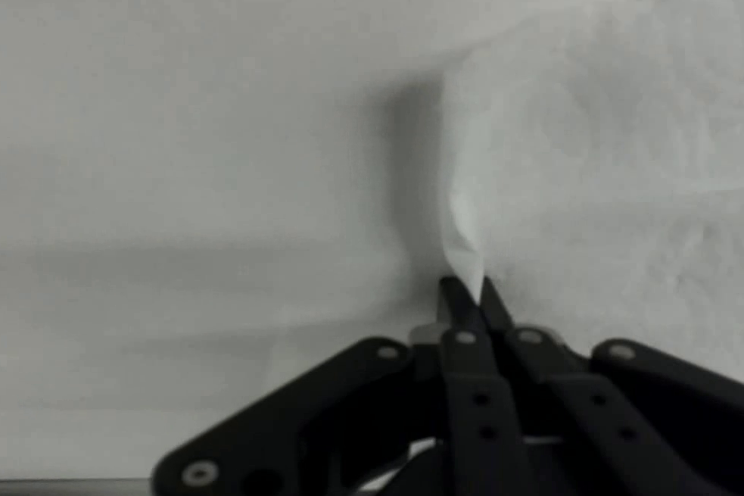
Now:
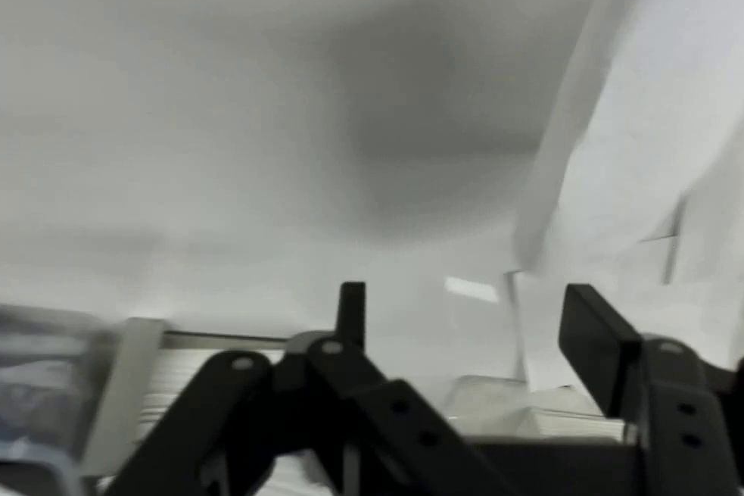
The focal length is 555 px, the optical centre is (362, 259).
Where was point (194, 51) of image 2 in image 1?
out of view
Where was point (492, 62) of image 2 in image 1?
out of view
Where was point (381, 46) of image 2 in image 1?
out of view
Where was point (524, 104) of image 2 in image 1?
out of view
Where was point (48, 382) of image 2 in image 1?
out of view
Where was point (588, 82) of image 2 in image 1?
out of view
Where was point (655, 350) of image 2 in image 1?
on the gripper
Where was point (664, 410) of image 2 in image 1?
on the gripper
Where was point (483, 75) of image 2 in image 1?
out of view
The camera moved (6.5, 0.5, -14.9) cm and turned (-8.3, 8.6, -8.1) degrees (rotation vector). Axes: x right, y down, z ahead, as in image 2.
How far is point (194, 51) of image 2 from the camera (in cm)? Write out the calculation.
In image 1: out of view, so can't triangulate
Estimated depth: about 25.5 cm
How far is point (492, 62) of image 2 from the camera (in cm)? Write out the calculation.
In image 1: out of view, so can't triangulate
Estimated depth: about 26.6 cm
